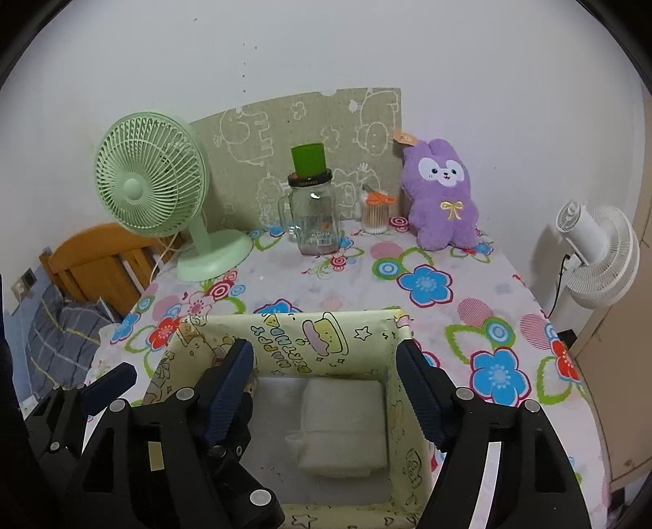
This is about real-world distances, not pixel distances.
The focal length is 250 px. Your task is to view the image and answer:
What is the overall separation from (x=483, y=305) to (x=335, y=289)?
21.3 cm

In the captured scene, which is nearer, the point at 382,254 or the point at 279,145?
the point at 382,254

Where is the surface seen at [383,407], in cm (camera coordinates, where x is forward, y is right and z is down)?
(19.0, 5.0, 11.0)

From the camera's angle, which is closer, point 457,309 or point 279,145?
point 457,309

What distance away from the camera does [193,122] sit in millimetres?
407

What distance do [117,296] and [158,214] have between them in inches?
26.19

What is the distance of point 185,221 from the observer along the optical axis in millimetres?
351

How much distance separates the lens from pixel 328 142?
0.445m

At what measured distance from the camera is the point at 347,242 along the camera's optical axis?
46.1 centimetres

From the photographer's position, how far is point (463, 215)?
0.372m

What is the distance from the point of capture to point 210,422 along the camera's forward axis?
0.208ft

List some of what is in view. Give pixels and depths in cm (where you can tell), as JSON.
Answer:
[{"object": "white fan", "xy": [594, 256]}, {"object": "purple plush bunny", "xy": [442, 200], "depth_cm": 37.5}, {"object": "green desk fan", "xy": [151, 179], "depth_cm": 26.8}, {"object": "cotton-swab cup", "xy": [376, 214], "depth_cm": 44.9}, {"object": "glass mason jar", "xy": [316, 220]}, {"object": "white soft pack", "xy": [344, 422], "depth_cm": 17.7}]

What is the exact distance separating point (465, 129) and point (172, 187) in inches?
21.77

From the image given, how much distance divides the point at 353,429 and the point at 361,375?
2.41 inches

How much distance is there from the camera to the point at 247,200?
525mm

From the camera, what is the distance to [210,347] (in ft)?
0.725

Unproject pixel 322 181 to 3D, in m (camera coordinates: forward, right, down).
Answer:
(0.361, -0.002, -0.148)

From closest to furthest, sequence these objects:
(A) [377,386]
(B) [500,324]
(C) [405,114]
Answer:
(A) [377,386] → (B) [500,324] → (C) [405,114]
